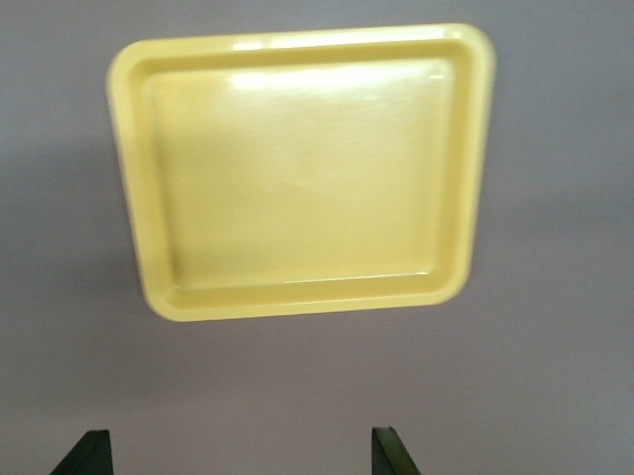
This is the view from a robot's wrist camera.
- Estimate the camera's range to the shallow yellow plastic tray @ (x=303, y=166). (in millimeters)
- 434 mm
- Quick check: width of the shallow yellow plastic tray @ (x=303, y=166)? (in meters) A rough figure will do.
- 0.34 m
